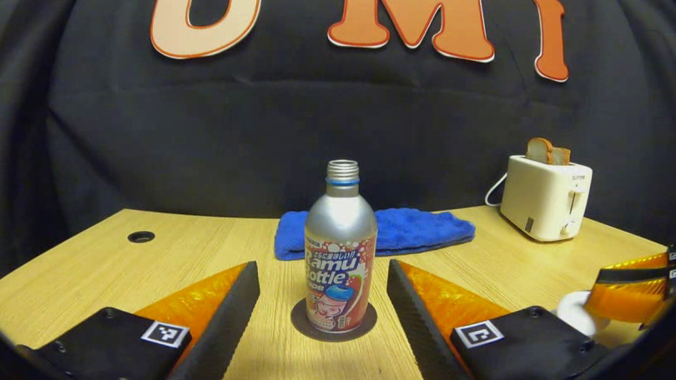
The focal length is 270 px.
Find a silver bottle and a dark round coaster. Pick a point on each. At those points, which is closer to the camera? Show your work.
Silver bottle: at (339, 226), depth ~ 17.8 cm
Dark round coaster: at (298, 315), depth ~ 22.8 cm
Comparison: 17.8 < 22.8
Closer to the camera: silver bottle
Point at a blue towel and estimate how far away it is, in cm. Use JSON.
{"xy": [413, 230], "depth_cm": 42.1}
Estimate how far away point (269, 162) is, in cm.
49.9
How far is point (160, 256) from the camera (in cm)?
33.2
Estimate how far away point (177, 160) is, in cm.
48.7
